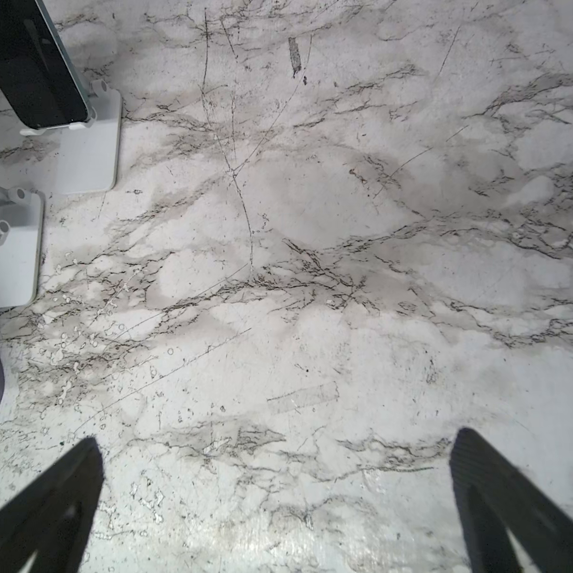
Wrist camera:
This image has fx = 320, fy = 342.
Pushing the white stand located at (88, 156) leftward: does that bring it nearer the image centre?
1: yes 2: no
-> 2
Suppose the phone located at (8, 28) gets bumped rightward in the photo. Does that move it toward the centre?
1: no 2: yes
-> 2
